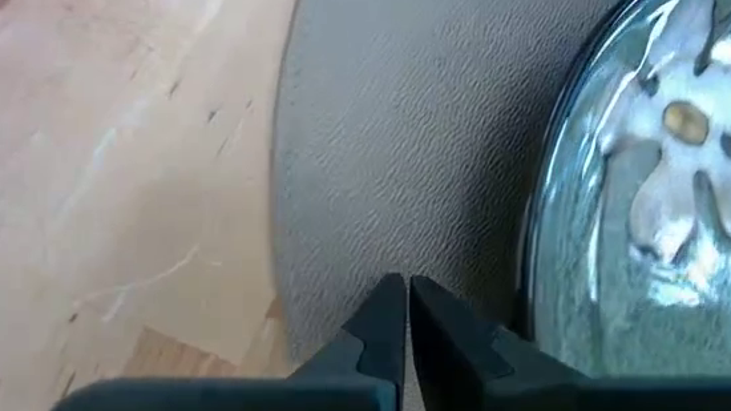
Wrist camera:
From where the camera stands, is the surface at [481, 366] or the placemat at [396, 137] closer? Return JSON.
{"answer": "surface at [481, 366]"}

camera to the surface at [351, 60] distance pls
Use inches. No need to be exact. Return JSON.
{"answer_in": 4}

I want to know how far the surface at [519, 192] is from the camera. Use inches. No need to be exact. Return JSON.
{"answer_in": 5}

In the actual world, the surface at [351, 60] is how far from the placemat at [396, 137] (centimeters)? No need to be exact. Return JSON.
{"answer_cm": 2}

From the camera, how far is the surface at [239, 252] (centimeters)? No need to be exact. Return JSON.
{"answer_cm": 10}

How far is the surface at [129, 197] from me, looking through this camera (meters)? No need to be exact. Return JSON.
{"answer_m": 0.09}

